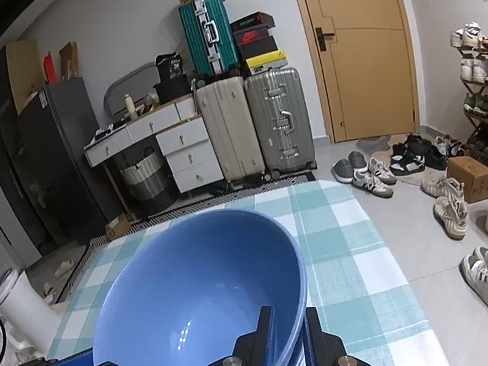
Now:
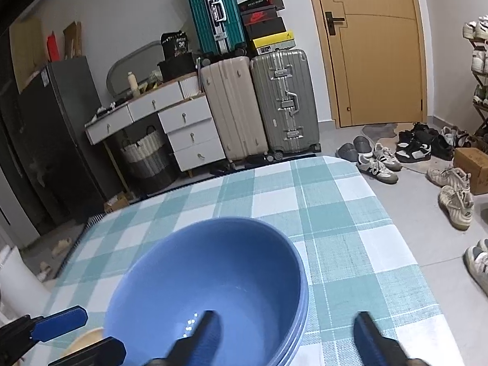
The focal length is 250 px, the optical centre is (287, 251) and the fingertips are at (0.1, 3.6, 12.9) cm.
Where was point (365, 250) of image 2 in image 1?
[359, 273]
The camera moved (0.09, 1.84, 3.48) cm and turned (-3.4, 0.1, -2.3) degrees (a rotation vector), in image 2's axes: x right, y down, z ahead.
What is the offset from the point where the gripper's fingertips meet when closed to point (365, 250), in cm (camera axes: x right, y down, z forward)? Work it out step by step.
In image 1: (359, 273)
Lens distortion: too large to triangulate
Estimated depth: about 34.3 cm
Right of the camera: about 11.0 cm
Down from the camera: about -0.1 cm
From the fingertips = (right, down, depth) - fingertips = (11.0, -0.1, 34.3) - (0.1, 3.6, 12.9) = (10.9, -3.7, 21.4) cm
If I closed now, would that point be between the fingertips? no
